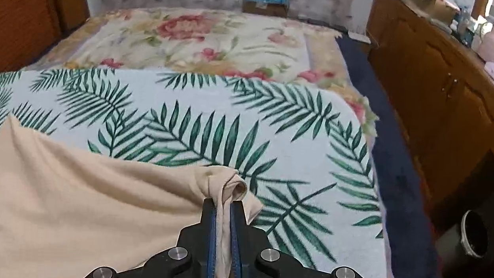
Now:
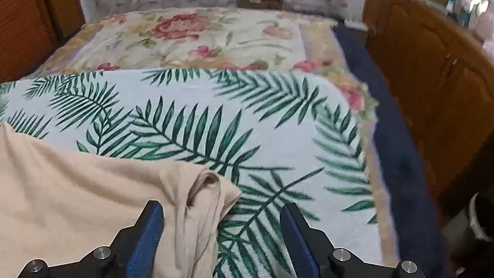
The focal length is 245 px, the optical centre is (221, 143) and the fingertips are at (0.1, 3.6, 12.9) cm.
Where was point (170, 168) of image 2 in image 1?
[198, 175]
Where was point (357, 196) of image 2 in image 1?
[367, 211]
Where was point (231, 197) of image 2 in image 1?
[256, 208]
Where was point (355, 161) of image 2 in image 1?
[366, 177]
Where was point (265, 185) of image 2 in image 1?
[282, 197]
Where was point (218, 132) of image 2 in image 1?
[236, 142]
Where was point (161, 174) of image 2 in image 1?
[190, 180]
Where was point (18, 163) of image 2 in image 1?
[25, 158]
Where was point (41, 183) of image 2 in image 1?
[50, 181]
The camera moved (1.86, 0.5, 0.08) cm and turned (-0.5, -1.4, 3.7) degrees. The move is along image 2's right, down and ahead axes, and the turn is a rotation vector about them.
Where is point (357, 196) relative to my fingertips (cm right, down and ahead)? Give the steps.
Match in image 1: (367, 211)
Lens distortion: too large to triangulate
Depth by eye ≈ 14.7 cm
Right of the camera ≈ 9.4 cm
Down from the camera ≈ 3.6 cm
Offset = (right, down, depth) - fingertips = (9.4, 3.6, 14.7) - (0.1, 3.6, 12.9) = (9.3, 0.0, 1.8) cm
Between the fingers? no
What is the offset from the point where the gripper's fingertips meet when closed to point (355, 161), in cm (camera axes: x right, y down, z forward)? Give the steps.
Match in image 1: (366, 177)
Lens distortion: too large to triangulate
Depth by eye ≈ 16.6 cm
Right of the camera ≈ 10.2 cm
Down from the camera ≈ 1.3 cm
Offset = (right, down, depth) - fingertips = (10.2, 1.3, 16.6) - (0.1, 3.6, 12.9) = (10.1, -2.3, 3.7) cm
Between the fingers? no
